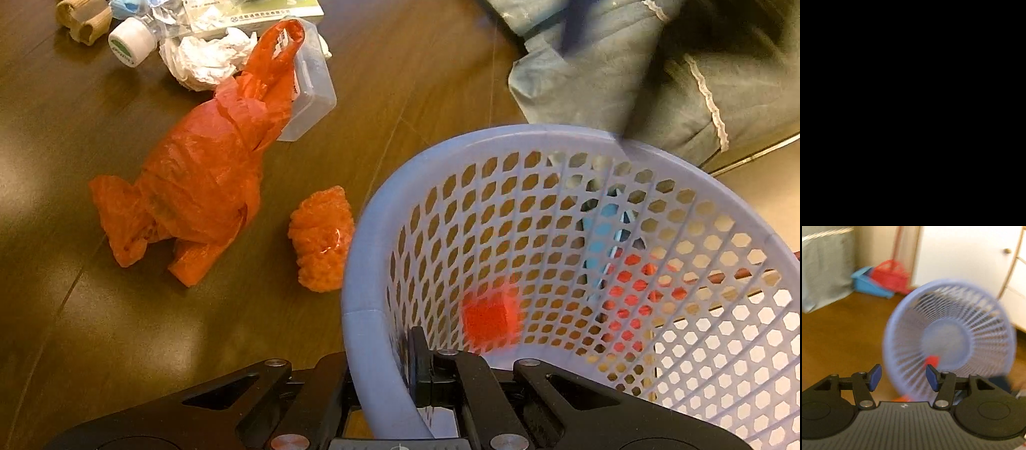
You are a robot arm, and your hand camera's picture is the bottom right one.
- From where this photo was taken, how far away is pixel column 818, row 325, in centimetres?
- 45.2cm
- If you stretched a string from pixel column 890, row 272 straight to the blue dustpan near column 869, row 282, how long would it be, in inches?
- 4.9in
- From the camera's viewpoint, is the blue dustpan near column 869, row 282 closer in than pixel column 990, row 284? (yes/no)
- No
